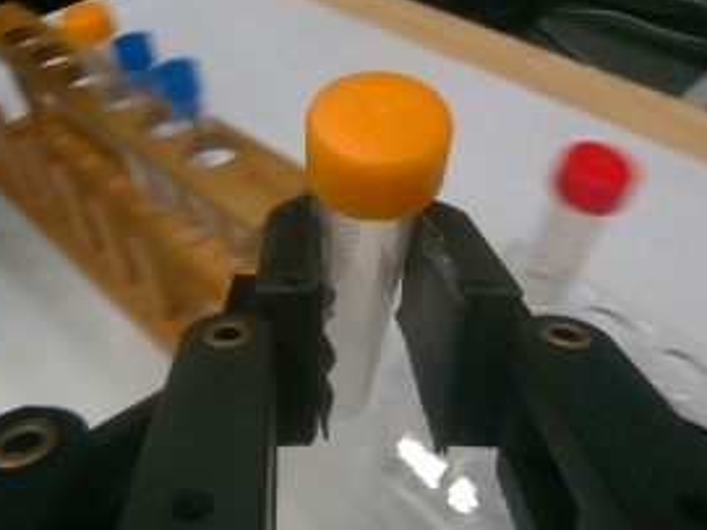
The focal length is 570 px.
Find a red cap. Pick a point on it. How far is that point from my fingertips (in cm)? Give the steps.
Where the fingertips would meet: at (351, 249), depth ≈ 11.2 cm
Red cap: at (598, 171), depth ≈ 15.5 cm
Ahead = object depth − fingertip depth = 15.5 − 11.2 = 4.3 cm
Right of the fingertips ≈ 7.1 cm
Down from the fingertips ≈ -1.9 cm
Total distance = √(ahead² + right² + down²) = √(4.3² + 7.1² + (-1.9)²) = 8.5 cm
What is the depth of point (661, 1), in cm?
183.4
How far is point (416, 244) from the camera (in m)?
0.088
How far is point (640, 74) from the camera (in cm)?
154.4
